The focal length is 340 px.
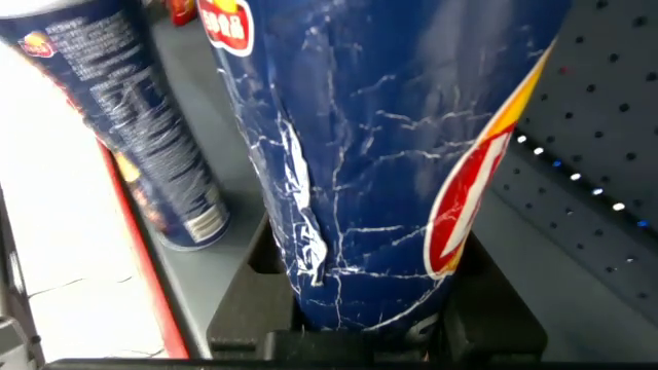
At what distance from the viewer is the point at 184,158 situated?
22.7 centimetres

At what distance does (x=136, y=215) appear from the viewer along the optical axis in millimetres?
318

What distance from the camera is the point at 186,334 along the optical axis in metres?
0.25

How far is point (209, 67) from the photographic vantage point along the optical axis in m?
0.41

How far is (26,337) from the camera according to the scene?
0.42m

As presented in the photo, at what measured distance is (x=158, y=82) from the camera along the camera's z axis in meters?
0.19

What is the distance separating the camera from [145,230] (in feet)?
1.01

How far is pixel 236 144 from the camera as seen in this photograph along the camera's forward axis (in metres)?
0.33
